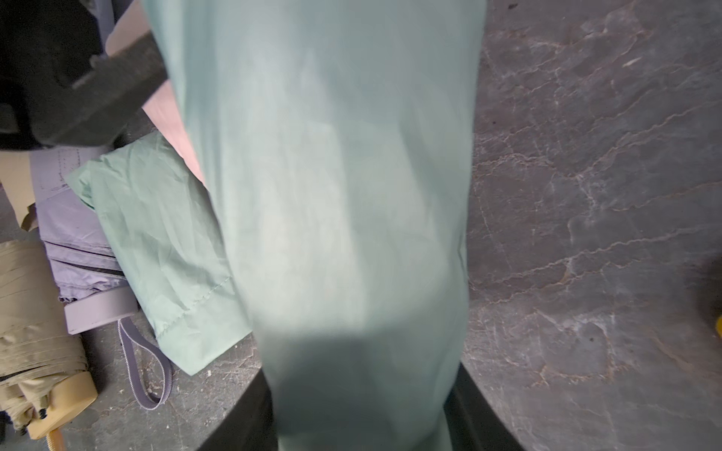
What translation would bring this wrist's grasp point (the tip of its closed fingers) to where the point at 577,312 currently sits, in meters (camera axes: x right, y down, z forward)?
(0.122, -0.002, 0.044)

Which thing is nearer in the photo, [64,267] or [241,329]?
[241,329]

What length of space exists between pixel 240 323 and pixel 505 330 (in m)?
0.17

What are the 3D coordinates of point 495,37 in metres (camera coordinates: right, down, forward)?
(0.089, -0.107, 0.160)

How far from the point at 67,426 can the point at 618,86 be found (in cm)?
49.6

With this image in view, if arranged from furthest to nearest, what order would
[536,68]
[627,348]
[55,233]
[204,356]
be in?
[55,233], [204,356], [536,68], [627,348]

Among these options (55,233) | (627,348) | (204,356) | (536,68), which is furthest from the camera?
(55,233)

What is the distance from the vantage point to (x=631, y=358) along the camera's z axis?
0.13 metres

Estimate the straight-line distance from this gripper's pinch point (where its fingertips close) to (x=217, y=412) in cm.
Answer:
17.1

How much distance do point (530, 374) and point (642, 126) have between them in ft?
0.46

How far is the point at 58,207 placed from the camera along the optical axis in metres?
0.20

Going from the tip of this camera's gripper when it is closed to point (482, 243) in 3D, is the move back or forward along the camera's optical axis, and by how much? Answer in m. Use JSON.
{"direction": "forward", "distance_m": 0.059}

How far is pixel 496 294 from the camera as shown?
0.15 meters

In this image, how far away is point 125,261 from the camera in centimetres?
18.8

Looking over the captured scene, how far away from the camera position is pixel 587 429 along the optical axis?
0.441 feet

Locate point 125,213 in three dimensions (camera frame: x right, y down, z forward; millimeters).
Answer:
(-177, -3, 193)

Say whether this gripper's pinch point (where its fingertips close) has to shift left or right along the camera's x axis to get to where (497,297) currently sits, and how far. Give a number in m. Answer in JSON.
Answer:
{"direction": "right", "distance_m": 0.084}

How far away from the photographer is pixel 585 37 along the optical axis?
14.7cm

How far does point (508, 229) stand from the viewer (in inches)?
5.94

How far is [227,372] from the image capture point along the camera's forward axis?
194 mm

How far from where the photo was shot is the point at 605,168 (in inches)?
5.54

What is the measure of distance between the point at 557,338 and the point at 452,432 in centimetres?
12.2

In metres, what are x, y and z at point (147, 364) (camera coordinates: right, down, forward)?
(-0.177, 0.116, 0.216)

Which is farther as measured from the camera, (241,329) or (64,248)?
(64,248)

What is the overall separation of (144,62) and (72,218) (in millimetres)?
198

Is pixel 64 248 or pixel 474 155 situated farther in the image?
pixel 64 248

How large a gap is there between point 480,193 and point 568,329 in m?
0.08
